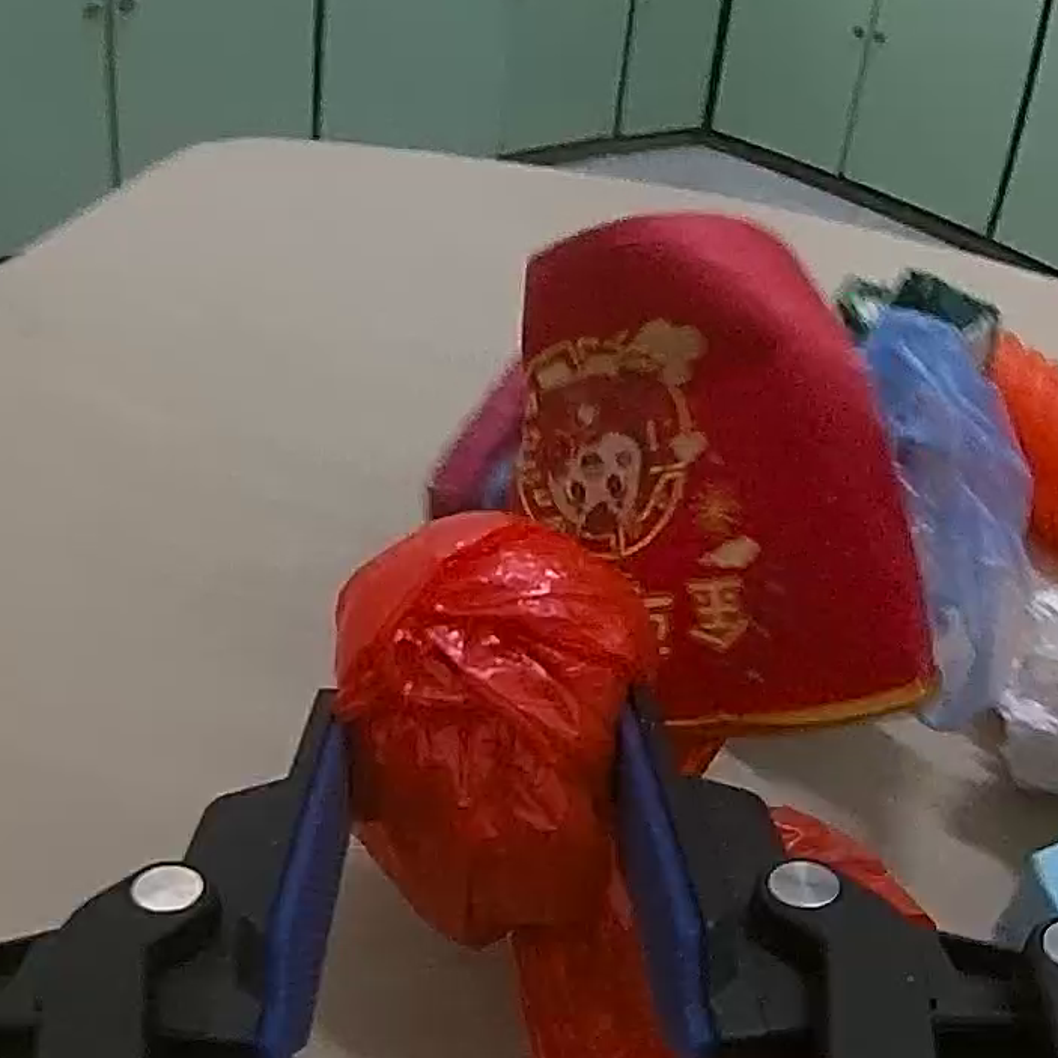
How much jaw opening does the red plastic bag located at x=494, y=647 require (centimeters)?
3.0 centimeters.

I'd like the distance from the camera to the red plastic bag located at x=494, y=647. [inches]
4.3 inches.

